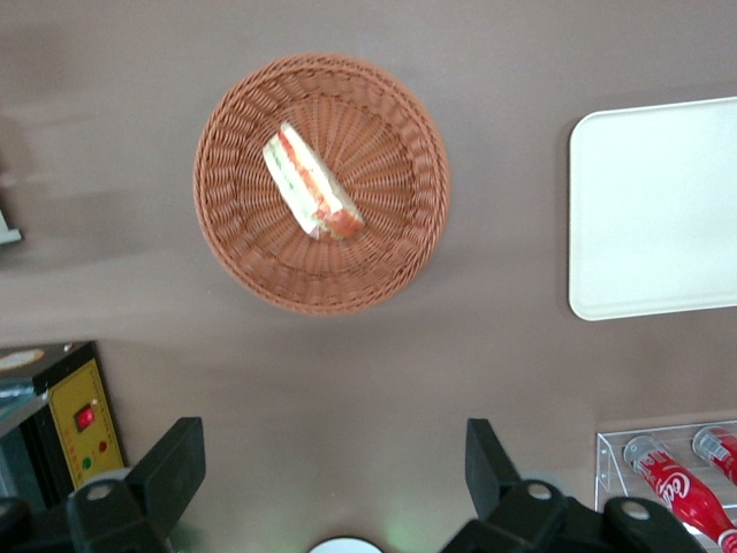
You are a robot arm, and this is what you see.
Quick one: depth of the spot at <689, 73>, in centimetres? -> 52.8 centimetres
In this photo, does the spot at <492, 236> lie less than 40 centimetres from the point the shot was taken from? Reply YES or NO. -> NO
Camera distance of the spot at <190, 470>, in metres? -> 0.138 metres
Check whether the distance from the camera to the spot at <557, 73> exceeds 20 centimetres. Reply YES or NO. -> YES
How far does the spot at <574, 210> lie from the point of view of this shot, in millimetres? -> 567 millimetres
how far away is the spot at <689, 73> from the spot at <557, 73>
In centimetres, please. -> 15.6 centimetres
